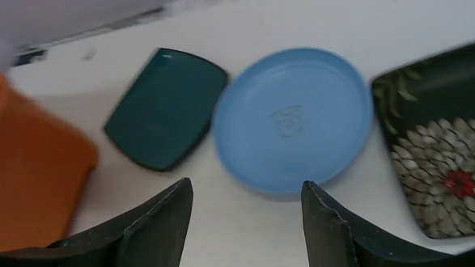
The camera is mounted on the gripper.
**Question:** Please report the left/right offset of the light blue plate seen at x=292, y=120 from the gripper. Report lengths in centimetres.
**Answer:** right: 4.7

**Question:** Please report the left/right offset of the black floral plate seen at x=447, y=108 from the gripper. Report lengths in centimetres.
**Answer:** right: 20.3

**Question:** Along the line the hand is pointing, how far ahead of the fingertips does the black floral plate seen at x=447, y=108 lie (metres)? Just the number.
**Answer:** 0.166

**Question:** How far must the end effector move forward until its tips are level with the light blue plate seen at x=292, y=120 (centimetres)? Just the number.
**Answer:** 20.7

